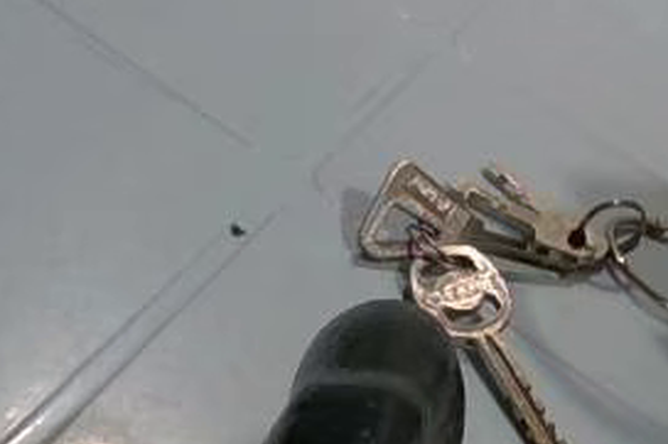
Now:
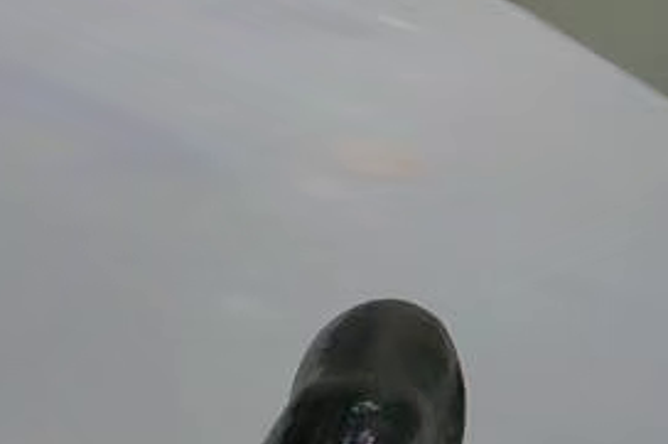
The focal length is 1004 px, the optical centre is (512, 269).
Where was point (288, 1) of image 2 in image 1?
out of view
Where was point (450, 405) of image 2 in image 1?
on the gripper
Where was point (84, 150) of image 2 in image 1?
out of view
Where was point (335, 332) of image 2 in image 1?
on the gripper
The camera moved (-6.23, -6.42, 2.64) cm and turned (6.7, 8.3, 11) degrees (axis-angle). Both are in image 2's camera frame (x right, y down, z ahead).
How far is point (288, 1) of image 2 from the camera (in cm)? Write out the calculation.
Same point in image 1: out of view, so can't triangulate
Estimated depth ≈ 68.4 cm
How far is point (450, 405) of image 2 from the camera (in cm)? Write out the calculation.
Same point in image 1: it moves with the camera, so can't triangulate
Estimated depth ≈ 8.7 cm
